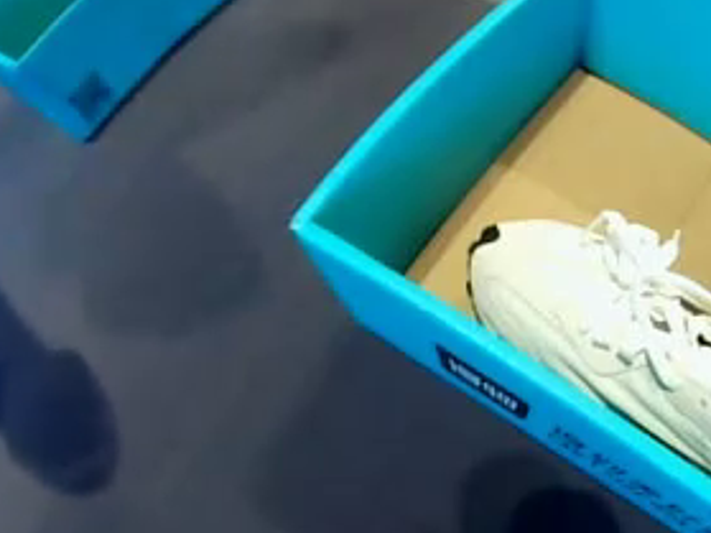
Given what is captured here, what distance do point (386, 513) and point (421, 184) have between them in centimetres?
20.8

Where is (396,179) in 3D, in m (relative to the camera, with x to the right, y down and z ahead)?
(0.021, -0.048, 0.297)

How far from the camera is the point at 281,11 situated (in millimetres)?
555

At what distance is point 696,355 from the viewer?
0.218 metres

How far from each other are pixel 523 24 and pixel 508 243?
0.145m

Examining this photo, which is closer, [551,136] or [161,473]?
[161,473]

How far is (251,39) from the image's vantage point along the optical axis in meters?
0.544

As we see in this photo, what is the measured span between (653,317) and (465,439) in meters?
0.146

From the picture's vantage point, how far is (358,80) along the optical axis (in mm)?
476

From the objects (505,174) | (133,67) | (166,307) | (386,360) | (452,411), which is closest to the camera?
(452,411)

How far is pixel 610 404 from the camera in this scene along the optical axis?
247 mm

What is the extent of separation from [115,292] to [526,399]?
367mm

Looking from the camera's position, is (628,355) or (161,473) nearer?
(628,355)

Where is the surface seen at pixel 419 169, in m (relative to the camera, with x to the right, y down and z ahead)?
(0.035, -0.058, 0.313)

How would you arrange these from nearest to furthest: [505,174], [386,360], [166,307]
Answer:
[386,360] < [505,174] < [166,307]

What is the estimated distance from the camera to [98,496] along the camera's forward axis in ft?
1.232

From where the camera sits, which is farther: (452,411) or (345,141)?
(345,141)

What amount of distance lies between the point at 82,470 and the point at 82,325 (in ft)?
0.415

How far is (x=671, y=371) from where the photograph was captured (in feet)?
0.703

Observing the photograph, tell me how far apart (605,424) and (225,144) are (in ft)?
1.343

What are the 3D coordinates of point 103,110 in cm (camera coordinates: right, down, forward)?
(-28.9, -18.9, 54.6)

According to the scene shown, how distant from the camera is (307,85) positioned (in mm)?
489

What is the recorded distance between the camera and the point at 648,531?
26.8 centimetres
